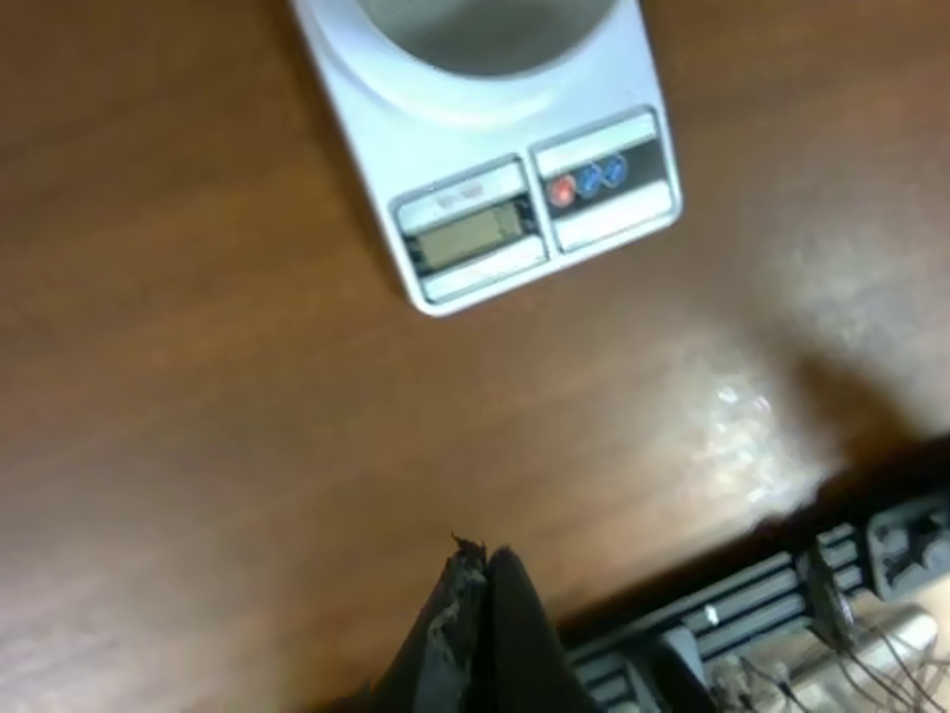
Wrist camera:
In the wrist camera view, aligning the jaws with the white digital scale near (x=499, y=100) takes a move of 0.001 m right and 0.049 m up.
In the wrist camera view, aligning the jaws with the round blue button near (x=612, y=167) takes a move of 0.059 m right and 0.015 m up.
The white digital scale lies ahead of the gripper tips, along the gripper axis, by 0.244 m.
